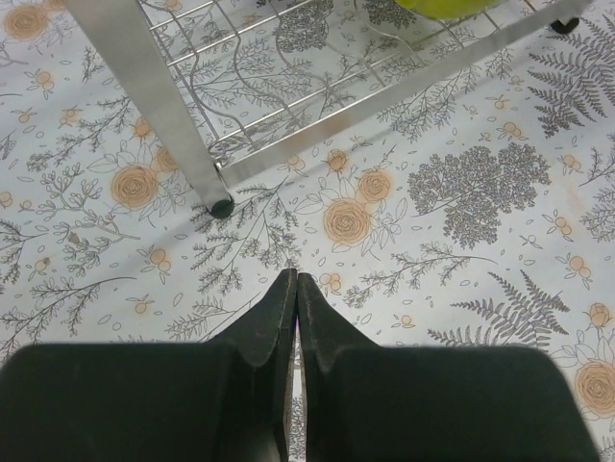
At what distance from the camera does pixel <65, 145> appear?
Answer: ~32.5 centimetres
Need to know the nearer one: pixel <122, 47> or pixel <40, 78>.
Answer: pixel <122, 47>
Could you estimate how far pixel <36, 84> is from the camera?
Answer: ~33.8 centimetres
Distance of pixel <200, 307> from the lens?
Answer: ~29.7 centimetres
